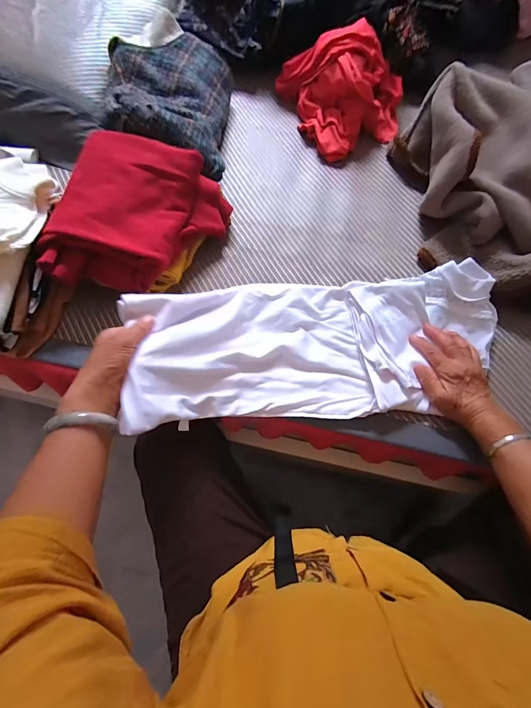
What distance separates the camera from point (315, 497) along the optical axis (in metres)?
1.06

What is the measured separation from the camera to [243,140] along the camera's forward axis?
70.8 centimetres

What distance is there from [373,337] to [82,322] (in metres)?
0.46

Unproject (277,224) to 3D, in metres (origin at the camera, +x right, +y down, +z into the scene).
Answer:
(0.023, -0.242, 0.635)

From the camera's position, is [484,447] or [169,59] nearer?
[484,447]

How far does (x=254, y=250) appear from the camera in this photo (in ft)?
2.01

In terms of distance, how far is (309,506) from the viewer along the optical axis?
1.06m

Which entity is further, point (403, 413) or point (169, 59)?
point (169, 59)

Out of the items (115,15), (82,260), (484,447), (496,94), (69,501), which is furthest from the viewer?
(115,15)

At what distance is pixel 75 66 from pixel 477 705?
0.96 m

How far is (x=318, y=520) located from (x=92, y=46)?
1.26 m

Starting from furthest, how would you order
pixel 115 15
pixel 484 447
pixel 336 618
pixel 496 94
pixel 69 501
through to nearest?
pixel 115 15, pixel 496 94, pixel 484 447, pixel 69 501, pixel 336 618

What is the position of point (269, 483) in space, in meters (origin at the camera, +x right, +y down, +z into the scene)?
(0.012, 0.411, 1.081)

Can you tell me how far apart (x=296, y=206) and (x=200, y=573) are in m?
0.63

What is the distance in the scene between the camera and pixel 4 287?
17.71 inches

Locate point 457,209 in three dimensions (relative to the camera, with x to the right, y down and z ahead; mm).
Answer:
(328, -247, 582)

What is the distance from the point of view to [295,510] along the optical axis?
1051mm

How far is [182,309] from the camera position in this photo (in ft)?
1.49

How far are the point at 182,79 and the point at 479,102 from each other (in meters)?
0.51

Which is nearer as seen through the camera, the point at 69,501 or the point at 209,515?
the point at 69,501

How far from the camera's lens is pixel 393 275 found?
593 mm

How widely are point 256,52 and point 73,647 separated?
0.99m

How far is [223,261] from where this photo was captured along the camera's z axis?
0.60 meters
